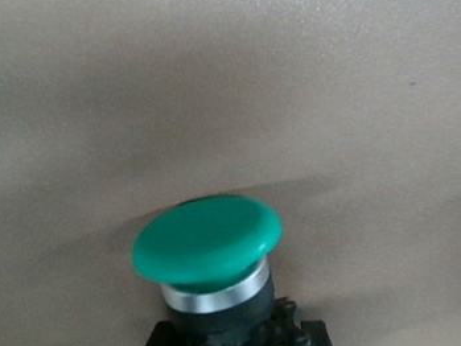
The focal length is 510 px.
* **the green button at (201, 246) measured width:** 3.7 centimeters.
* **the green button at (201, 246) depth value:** 12.5 centimeters.
